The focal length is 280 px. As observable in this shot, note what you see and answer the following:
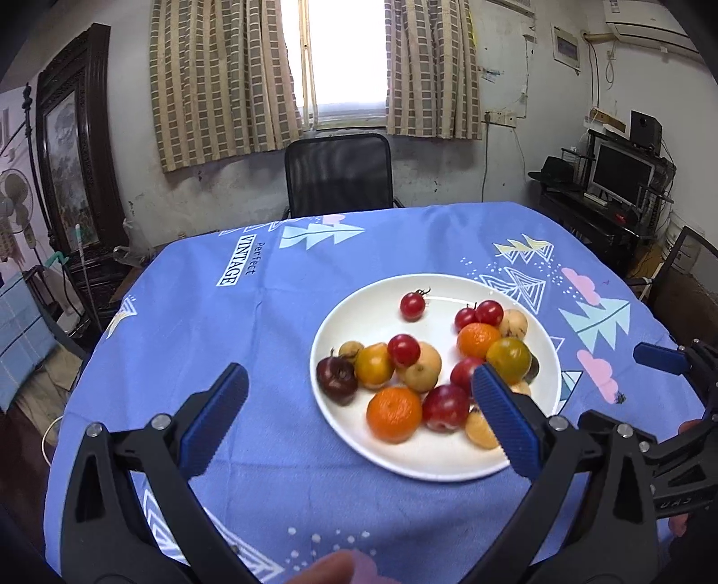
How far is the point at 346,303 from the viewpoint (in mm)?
317

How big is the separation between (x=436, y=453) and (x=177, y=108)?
4.753ft

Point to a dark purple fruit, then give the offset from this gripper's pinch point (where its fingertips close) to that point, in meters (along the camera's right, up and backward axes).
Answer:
(337, 380), offset (-0.018, -0.046, -0.093)

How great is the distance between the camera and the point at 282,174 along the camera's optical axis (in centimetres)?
119.9

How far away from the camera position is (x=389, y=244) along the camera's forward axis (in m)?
0.479

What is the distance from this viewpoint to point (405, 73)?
915 millimetres

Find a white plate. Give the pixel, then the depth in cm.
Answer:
[359,314], 31.9 cm

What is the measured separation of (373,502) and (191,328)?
31.0 cm

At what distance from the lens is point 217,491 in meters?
0.164

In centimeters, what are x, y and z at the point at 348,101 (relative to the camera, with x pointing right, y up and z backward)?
(-4.9, 84.2, -106.8)

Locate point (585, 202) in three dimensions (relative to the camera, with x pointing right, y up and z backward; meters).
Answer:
(1.094, 0.398, -0.949)

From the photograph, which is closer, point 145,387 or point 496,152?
point 145,387

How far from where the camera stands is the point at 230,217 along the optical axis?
126.0cm

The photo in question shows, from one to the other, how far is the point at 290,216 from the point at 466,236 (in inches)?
30.71

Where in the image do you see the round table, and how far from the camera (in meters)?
(269, 314), 0.348 meters

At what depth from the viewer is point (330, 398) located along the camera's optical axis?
0.745 feet

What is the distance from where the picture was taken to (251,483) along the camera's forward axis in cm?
17.7

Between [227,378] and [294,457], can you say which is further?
[294,457]

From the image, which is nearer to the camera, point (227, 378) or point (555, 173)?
point (227, 378)

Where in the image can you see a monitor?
(621, 173)

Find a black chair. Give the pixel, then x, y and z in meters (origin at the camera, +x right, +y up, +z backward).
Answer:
(339, 175), at (-0.076, 0.433, -1.034)

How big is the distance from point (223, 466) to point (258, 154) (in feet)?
4.142

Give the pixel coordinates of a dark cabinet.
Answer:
(76, 148)
